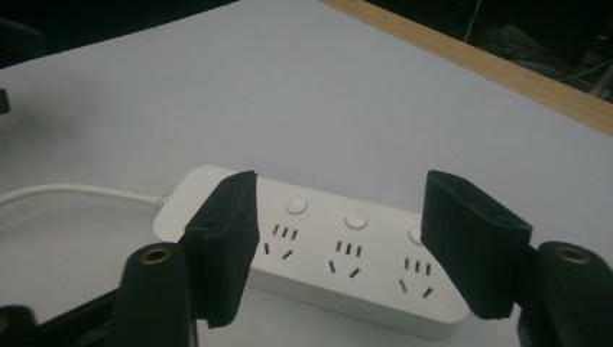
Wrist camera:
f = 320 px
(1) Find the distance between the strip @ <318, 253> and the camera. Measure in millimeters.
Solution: About 193 millimeters
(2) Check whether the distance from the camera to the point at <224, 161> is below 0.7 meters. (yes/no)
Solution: Yes
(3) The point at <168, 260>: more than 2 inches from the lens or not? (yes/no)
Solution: Yes
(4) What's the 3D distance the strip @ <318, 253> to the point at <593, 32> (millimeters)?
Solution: About 1721 millimeters
